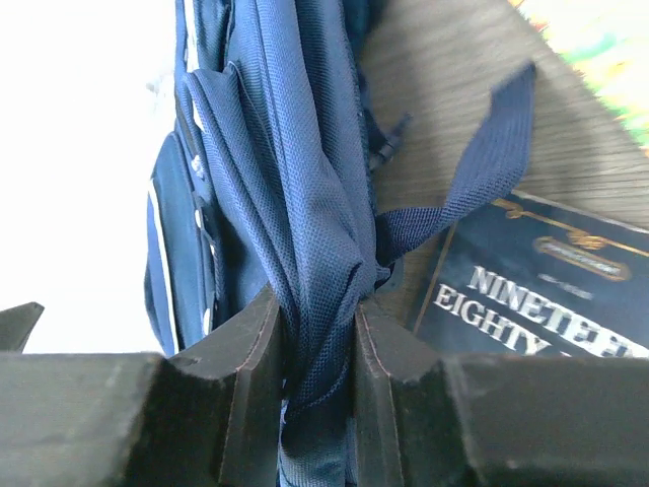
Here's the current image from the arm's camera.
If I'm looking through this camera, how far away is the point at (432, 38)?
Looks like 26 cm.

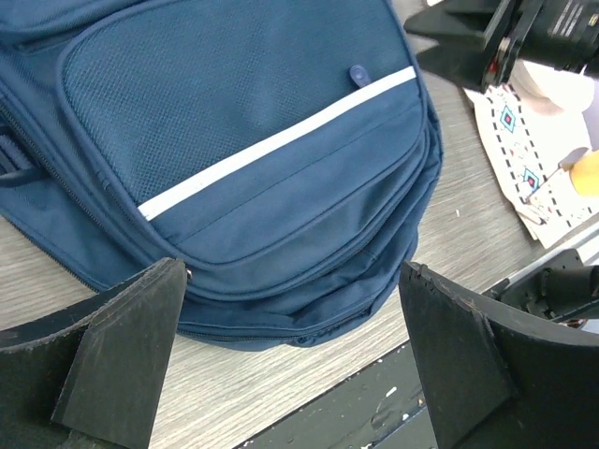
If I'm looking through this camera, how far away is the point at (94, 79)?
Looks like 19 cm.

